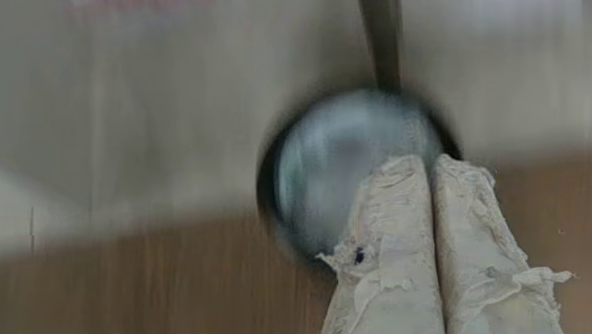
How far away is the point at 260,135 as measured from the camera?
1037 millimetres

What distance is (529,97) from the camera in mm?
956

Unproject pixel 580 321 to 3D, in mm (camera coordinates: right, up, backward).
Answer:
(391, -212, -826)

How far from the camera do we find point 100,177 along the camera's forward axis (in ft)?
3.564

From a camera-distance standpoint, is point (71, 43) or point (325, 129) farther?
point (71, 43)

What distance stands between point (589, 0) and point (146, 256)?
2.655 ft

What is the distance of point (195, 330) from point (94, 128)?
0.391 metres

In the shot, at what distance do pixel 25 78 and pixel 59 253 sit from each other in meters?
0.278

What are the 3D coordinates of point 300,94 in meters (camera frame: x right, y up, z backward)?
(0.010, 0.115, -1.042)

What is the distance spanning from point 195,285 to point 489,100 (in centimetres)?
53.2

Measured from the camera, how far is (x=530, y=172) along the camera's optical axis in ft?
2.996

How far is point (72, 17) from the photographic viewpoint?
1126 millimetres

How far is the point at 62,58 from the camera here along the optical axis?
1.073 meters

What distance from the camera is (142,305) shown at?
0.990 meters

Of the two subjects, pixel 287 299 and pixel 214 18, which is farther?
pixel 214 18

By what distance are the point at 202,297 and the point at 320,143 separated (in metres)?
0.401

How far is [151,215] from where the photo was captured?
1.041 metres

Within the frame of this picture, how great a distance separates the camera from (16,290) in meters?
1.051

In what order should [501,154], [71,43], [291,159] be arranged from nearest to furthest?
[291,159]
[501,154]
[71,43]

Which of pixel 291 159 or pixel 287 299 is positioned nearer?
pixel 291 159

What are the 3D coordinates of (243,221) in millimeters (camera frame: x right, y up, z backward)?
(-79, -85, -997)

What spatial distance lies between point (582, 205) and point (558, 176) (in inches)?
2.16

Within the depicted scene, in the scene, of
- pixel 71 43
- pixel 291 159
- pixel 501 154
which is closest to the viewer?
pixel 291 159
